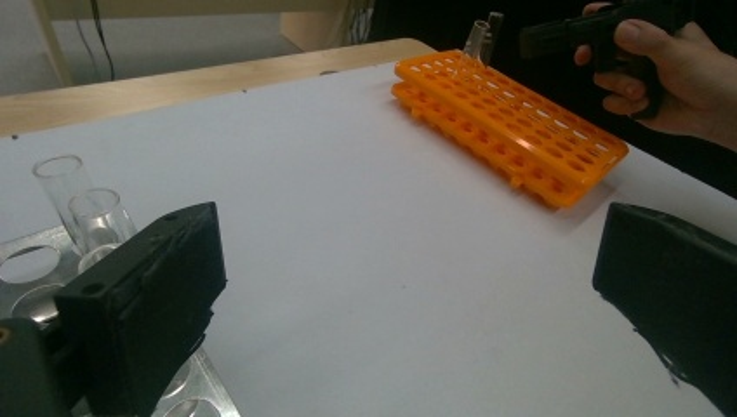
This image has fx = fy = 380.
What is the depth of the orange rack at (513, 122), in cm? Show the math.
Real size ≈ 23.8 cm
Edges: (394, 67), (598, 181)
Apparent size = sqrt((598 - 394)^2 + (181 - 67)^2) = 234 px
Depth = focal length * real size / apparent size = 380 * 23.8 / 234 = 38.6 cm
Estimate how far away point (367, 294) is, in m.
0.257
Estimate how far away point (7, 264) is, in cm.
14.7
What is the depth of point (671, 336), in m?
0.074
